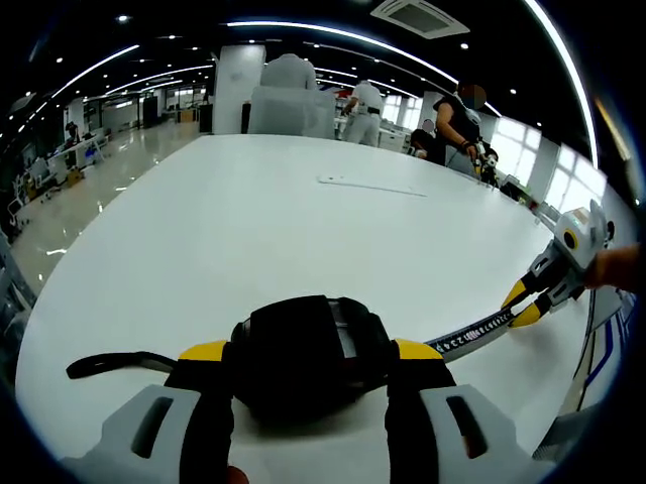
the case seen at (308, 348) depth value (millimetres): 78
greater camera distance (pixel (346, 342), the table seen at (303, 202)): table seen at (303, 202)
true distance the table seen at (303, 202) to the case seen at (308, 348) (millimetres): 313
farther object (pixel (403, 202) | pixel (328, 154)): pixel (328, 154)
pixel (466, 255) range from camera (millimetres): 320
